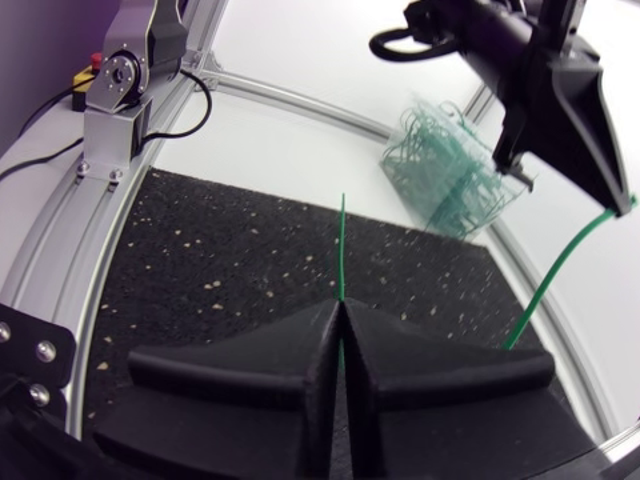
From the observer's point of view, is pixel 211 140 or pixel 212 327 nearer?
pixel 212 327

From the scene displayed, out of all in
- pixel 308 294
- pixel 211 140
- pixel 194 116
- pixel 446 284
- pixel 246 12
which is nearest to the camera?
pixel 308 294

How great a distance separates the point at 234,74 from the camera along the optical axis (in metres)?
0.579

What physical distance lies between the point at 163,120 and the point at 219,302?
26.3 centimetres

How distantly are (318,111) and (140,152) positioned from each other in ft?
1.538

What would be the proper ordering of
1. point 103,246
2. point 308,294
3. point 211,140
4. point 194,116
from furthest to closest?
point 194,116 → point 211,140 → point 308,294 → point 103,246

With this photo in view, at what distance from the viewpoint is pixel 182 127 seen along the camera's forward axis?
0.415 metres

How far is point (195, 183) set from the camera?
324mm

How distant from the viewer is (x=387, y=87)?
672 millimetres

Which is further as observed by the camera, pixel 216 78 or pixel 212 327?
pixel 216 78

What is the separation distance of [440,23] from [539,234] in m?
0.568

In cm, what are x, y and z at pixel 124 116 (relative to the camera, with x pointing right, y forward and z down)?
(-18.2, 22.0, -10.9)

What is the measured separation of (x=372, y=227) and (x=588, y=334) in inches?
19.43

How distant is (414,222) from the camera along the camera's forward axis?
1.631ft

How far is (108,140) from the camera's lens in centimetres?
22.7

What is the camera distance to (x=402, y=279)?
1.177ft

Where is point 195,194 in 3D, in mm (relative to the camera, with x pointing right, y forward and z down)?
(-138, 313, -49)

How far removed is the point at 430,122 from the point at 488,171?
0.146m

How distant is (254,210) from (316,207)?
90mm

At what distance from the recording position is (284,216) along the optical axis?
35.0 cm

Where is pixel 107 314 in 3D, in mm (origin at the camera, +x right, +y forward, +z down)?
(-160, 182, 57)

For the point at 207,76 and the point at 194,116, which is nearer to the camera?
the point at 194,116

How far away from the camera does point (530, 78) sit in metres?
0.119
